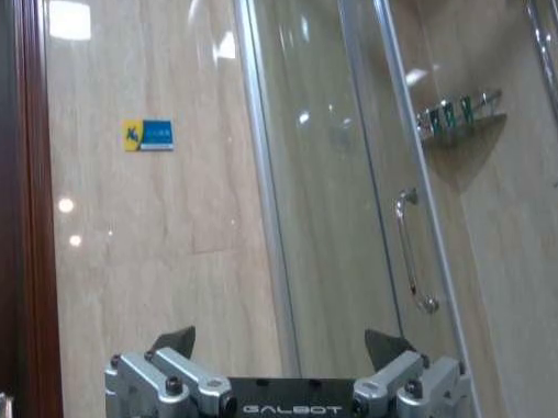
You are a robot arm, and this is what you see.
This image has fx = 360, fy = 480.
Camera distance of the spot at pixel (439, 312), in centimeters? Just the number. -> 61.2
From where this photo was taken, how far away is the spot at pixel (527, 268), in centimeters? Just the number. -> 123.0
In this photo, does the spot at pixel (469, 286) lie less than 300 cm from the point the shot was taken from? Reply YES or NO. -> YES
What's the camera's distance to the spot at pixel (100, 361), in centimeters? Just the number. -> 73.7
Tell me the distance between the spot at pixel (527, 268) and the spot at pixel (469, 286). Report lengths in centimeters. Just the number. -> 18.6
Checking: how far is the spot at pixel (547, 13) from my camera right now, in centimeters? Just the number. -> 113.5
